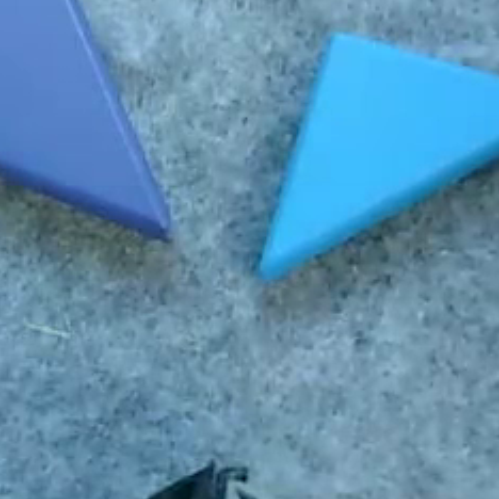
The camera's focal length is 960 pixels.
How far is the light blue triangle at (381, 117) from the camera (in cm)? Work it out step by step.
Actual size ≈ 2.4 cm
Endpoints: (338, 35), (423, 197)
Size in pixels = √((423 - 338)² + (197 - 35)²) = 183 px
Depth = focal length × actual size / size in pixels = 960 × 2.4 / 183 = 12.6 cm
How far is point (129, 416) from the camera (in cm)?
13.5
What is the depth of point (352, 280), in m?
0.134
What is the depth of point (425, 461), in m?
0.131
